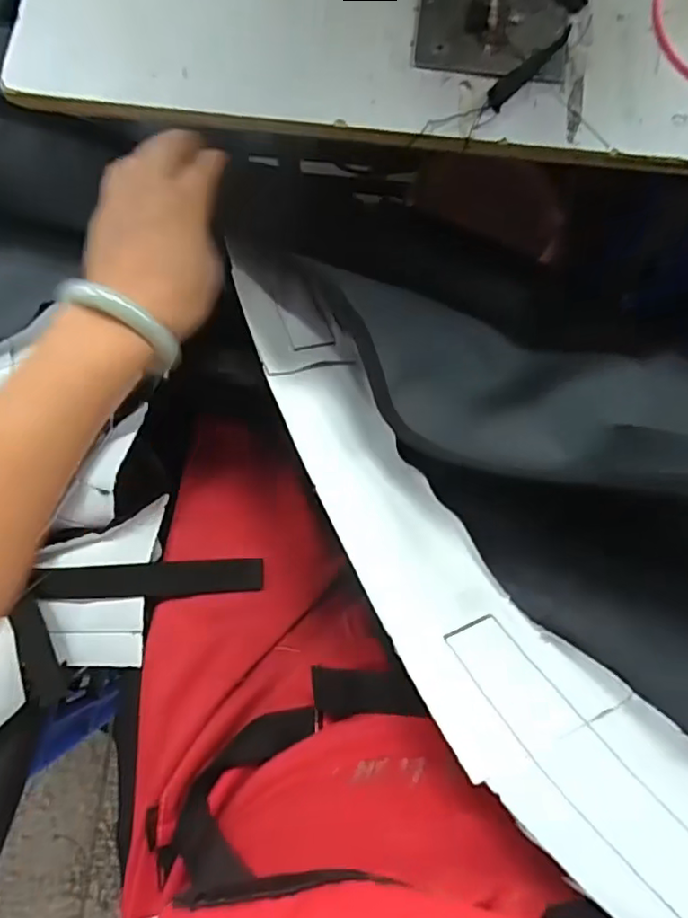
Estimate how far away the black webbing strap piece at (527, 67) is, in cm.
36.9
